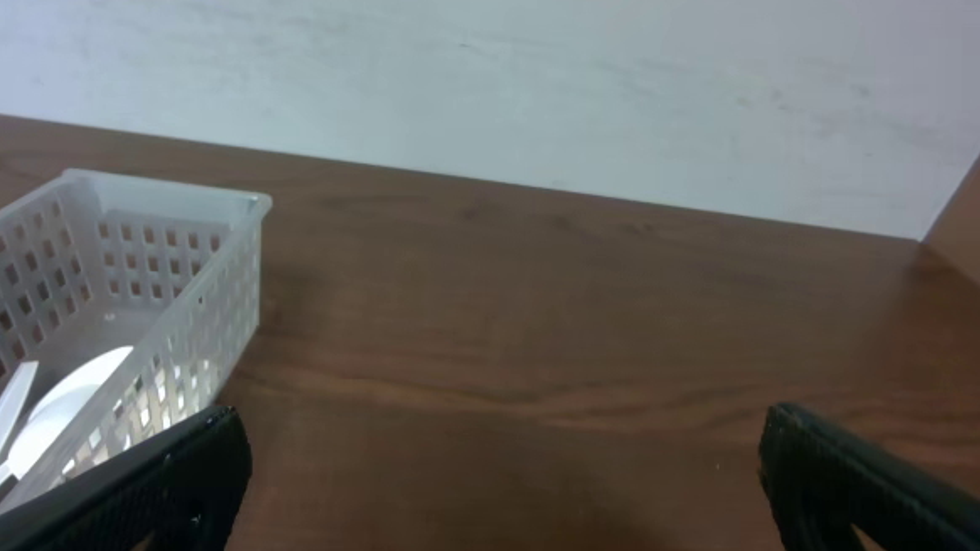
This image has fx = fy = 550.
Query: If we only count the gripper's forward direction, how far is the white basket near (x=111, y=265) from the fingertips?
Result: 0.233 metres
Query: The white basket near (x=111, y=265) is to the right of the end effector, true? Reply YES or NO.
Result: NO
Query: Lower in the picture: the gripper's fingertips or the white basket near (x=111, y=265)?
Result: the gripper's fingertips
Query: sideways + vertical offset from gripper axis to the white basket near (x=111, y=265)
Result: 0.242 metres left, then 0.081 metres down
